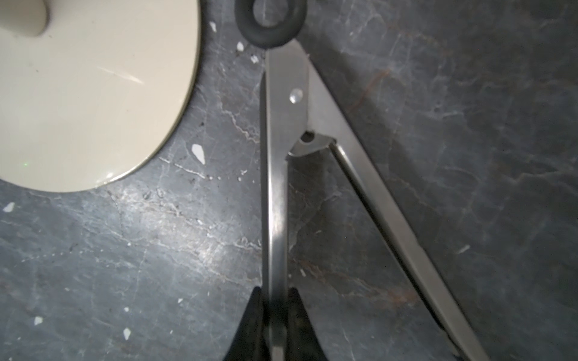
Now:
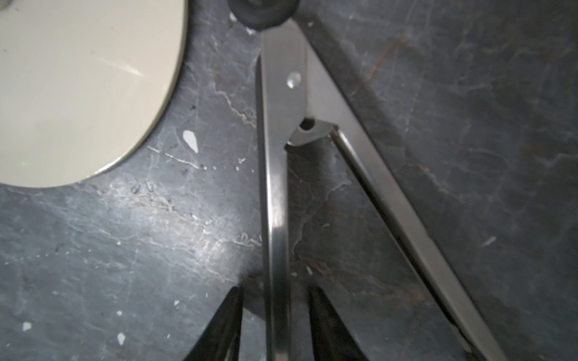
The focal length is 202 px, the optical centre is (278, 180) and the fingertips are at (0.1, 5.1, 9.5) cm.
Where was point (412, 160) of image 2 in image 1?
[395, 176]
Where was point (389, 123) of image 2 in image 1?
[375, 143]
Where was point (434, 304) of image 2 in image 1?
[417, 306]
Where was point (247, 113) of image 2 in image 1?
[250, 130]
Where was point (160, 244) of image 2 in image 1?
[167, 246]
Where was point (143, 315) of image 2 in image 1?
[148, 311]
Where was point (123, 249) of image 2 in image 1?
[133, 250]
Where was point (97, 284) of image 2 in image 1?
[107, 282]
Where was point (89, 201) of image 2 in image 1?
[104, 205]
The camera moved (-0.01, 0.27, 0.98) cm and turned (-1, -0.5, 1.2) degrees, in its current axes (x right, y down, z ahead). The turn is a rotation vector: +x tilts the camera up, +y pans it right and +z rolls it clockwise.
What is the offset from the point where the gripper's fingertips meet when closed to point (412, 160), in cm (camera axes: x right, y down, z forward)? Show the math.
Match in image 1: (395, 176)
Lens distortion: small
Corrected for the turn = (395, 176) rotated by (1, 0.5, -1.2) degrees = (397, 170)
Disparity in x = 397 - 412 = -15 px
Pixels from centre = 397 - 278 = 119 px
Depth = (focal length * move right - pixels from centre * move ahead) / disparity = (202 * (-0.01) - 119 * 0.98) / (-15) = (-2.02 - 116.62) / (-15) = -118.64 / (-15) = 7.9 cm
Right of the camera = (x - centre x) * depth / focal length = (412 - 278) * 7.9 / 202 = 5.2 cm
Down from the camera = (y - centre y) * depth / focal length = (160 - 180) * 7.9 / 202 = -0.8 cm
From the fingertips = (right, down, depth) - fingertips = (5.2, -0.8, 7.9) - (0.1, 5.1, 9.5) = (5.1, -5.9, -1.6) cm
Would closing now pinch that exact spot? no
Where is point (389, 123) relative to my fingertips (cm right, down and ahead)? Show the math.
Match in image 1: (375, 143)
Lens distortion: small, but non-square pixels can throw off triangulation
Depth: about 7.8 cm
Right of the camera = (x - centre x) * depth / focal length = (389 - 278) * 7.8 / 202 = 4.3 cm
Down from the camera = (y - centre y) * depth / focal length = (123 - 180) * 7.8 / 202 = -2.2 cm
From the fingertips = (right, down, depth) - fingertips = (4.3, -2.2, 7.8) - (0.1, 5.1, 9.5) = (4.2, -7.3, -1.7) cm
Would closing now pinch that exact spot? no
